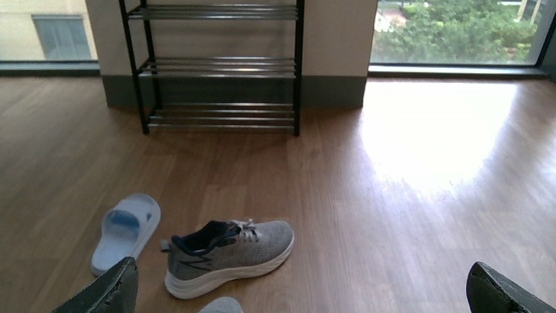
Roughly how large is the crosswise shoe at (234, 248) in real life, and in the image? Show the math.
Real span: about 24.6 cm
Opposite edges: (168, 270), (292, 229)
Span in the image = sqrt((292 - 168)^2 + (270 - 229)^2) = 131 px
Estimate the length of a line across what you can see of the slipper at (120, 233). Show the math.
Real span: about 10.1 cm
Opposite edges: (102, 222), (143, 248)
Span in the image = sqrt((143 - 102)^2 + (248 - 222)^2) = 49 px
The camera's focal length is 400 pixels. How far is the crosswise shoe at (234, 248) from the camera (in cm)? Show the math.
Depth = focal length * real span / span in the image = 400 * 24.6 / 131 = 75.1 cm
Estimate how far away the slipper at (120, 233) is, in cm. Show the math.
Depth = focal length * real span / span in the image = 400 * 10.1 / 49 = 82.4 cm
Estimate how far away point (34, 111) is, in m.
1.37
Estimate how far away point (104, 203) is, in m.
0.93
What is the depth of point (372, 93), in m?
1.51
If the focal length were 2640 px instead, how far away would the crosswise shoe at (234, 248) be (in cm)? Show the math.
Depth = focal length * real span / span in the image = 2640 * 24.6 / 131 = 495.8 cm
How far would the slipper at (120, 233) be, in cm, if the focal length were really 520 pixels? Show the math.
Depth = focal length * real span / span in the image = 520 * 10.1 / 49 = 107.2 cm
